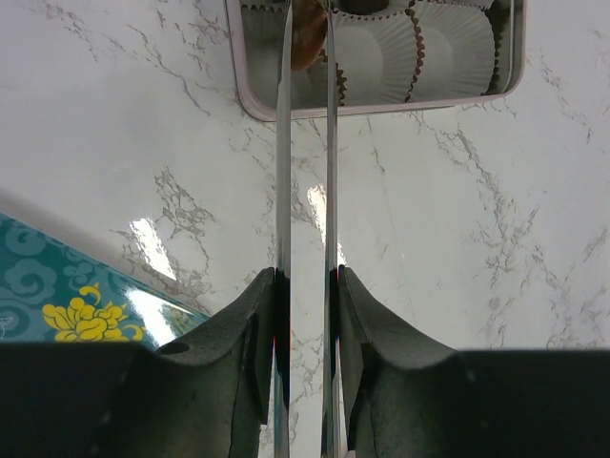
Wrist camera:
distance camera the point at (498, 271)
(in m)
0.341 metres

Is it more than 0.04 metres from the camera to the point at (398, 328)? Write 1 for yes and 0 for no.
1

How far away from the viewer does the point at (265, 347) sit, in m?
0.104 metres

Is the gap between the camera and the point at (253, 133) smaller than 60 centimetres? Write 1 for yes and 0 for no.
1

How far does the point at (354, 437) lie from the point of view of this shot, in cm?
9.5 centimetres

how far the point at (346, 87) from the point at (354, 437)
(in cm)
20.6 centimetres

